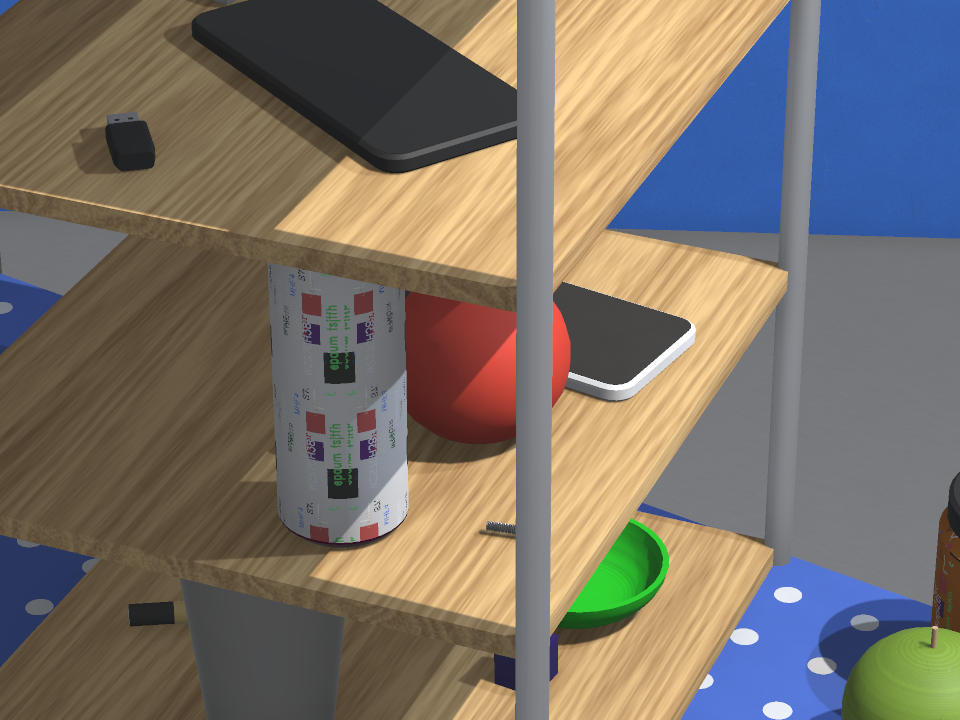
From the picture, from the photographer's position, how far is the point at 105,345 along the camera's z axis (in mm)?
1445

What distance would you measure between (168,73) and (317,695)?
282mm

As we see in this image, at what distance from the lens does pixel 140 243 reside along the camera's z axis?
1526mm

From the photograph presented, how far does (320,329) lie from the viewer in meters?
1.25

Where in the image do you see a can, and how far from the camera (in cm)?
[338, 406], 126.7 cm

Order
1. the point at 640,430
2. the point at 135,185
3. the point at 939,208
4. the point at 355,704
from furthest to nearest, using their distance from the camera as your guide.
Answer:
the point at 939,208
the point at 355,704
the point at 640,430
the point at 135,185

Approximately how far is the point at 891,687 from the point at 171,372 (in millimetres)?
341

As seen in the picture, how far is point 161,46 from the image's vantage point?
1.35 meters

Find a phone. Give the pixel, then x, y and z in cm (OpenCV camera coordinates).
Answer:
[365, 78], at (-4.6, -11.3, 130.6)

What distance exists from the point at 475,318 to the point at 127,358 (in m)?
0.19

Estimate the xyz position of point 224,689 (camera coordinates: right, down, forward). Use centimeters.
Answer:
(-11.1, 14.3, 140.8)

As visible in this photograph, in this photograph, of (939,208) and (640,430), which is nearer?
(640,430)

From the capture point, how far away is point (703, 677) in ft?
4.92

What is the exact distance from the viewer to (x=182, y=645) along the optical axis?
1511 mm

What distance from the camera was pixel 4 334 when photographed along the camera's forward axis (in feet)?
5.84

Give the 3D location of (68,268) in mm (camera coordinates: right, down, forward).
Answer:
(-471, -105, 3727)

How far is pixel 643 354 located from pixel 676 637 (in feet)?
0.54

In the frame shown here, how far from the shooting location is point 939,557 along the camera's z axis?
145.1cm

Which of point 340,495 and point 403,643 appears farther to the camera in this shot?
point 403,643
